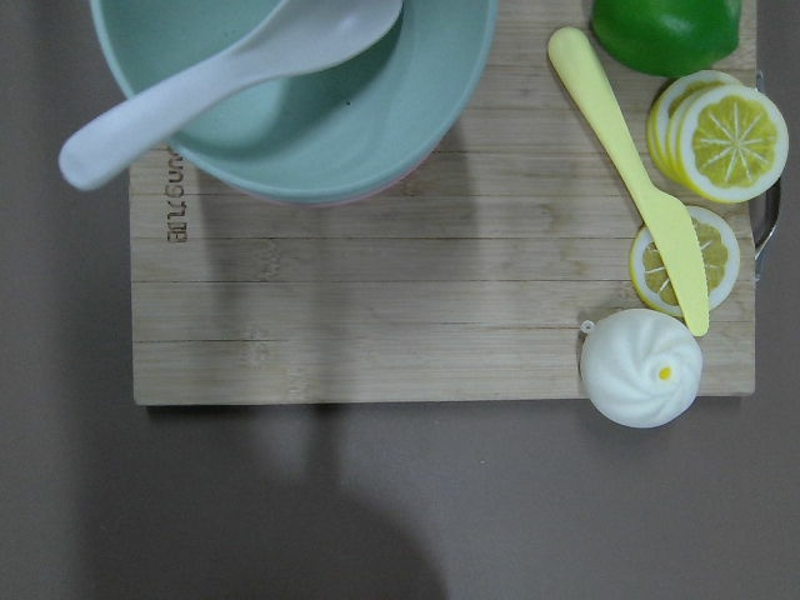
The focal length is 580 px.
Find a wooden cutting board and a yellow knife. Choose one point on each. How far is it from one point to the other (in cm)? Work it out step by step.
Wooden cutting board: at (451, 286), depth ≈ 30.4 cm
Yellow knife: at (665, 215), depth ≈ 29.9 cm
Gap in the image plane ≈ 11.7 cm
Depth gap = 30.4 - 29.9 = 0.5 cm
Distance = sqrt(gap in the image plane^2 + depth gap^2) = sqrt(11.7^2 + 0.5^2) = 11.7 cm
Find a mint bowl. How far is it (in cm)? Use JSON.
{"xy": [331, 136], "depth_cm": 24.5}
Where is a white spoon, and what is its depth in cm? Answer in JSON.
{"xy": [306, 36], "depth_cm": 22.7}
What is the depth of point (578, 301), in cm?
30.7
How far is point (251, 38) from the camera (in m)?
0.214
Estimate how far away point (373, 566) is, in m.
0.320
